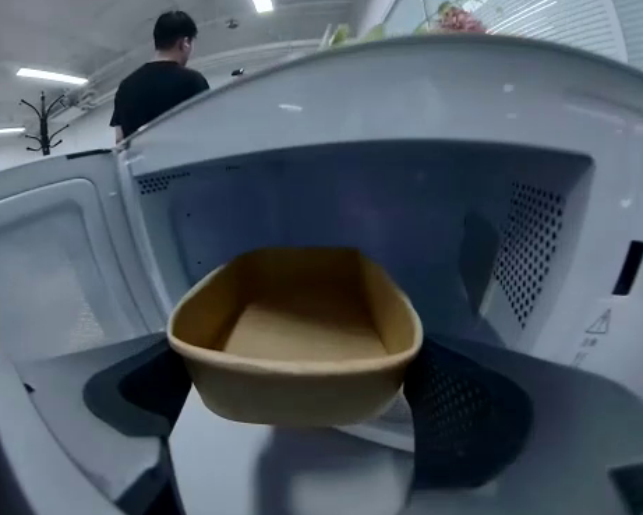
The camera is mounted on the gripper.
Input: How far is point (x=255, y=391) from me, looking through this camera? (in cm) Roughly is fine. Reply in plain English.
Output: The depth of point (x=255, y=391) is 7 centimetres.
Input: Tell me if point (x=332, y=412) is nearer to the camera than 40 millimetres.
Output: no
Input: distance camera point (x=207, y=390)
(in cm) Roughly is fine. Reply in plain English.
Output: The estimated depth of point (x=207, y=390) from the camera is 7 centimetres.
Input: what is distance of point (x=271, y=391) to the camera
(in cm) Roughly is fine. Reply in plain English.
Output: The distance between the lens and point (x=271, y=391) is 7 centimetres.
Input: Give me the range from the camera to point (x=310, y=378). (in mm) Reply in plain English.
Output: Looking through the camera, point (x=310, y=378) is about 68 millimetres away.
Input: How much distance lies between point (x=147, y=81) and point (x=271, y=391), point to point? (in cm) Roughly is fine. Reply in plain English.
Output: The vector from point (x=147, y=81) to point (x=271, y=391) has a length of 133 centimetres.
